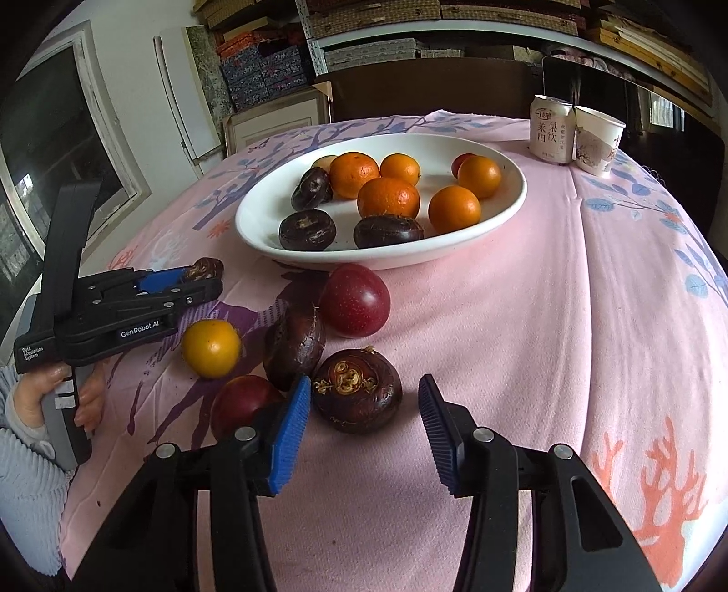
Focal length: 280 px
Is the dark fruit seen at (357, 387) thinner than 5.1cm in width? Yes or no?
yes

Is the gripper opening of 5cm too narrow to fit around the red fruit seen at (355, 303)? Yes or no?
no

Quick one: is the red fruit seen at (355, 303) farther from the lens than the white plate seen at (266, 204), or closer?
closer

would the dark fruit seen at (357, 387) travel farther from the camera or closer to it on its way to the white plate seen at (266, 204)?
farther

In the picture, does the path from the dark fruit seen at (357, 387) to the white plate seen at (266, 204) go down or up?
up

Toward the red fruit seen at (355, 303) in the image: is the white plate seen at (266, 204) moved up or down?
down

